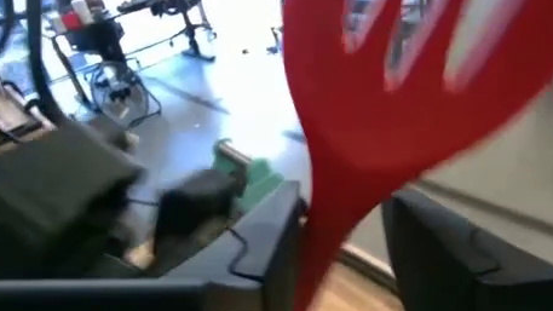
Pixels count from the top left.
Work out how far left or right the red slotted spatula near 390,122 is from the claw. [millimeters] right 6
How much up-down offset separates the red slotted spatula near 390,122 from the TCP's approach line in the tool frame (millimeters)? up 28
